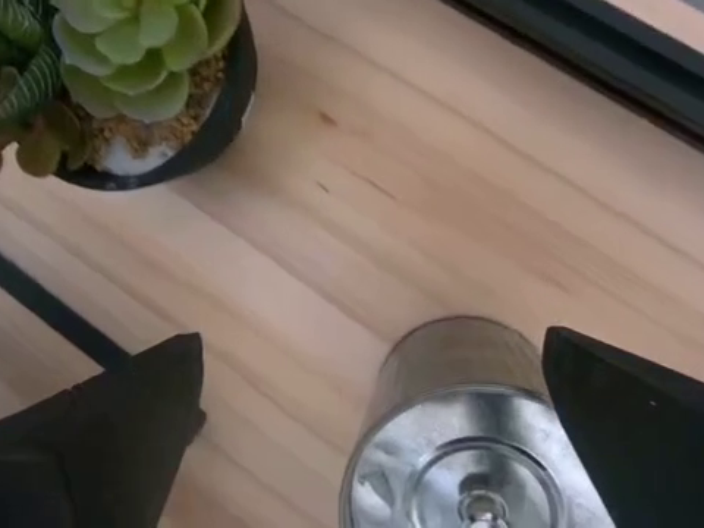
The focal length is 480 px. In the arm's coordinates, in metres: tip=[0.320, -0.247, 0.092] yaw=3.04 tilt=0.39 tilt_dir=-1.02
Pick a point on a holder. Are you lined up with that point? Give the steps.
Holder: pixel (473, 439)
Going straight down, the gripper lands at: (413, 295)
Error right in the picture ≈ 0.023 m
Error up in the picture ≈ -0.024 m
Picture right, in the arm's axes = (cos(yaw), sin(yaw)) = (cos(3.04), sin(3.04)) = (-0.995, 0.101)
Picture up, in the arm's axes = (-sin(yaw), cos(yaw)) = (-0.101, -0.995)
Move = error right × picture right + error up × picture up = 0.023 × (-0.995, 0.101) + (-0.024) × (-0.101, -0.995) = (-0.020, 0.026) m
Target = tip + move = (0.320, -0.247) + (-0.020, 0.026) = (0.300, -0.221) m
Distance to move = √((-0.020)² + 0.026²) = 0.033 m
Lined up (within 0.02 m)? 0.033 ≥ 0.02, so no
